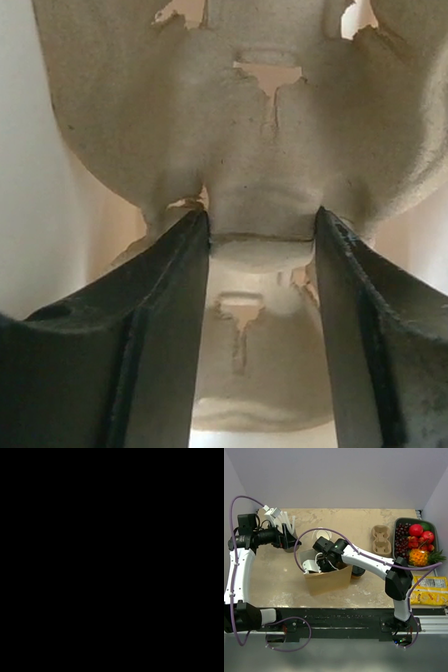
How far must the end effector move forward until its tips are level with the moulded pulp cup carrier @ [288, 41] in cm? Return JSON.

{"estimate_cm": 3.7}

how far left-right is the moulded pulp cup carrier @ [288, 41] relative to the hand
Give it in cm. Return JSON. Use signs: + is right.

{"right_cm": 0.8}

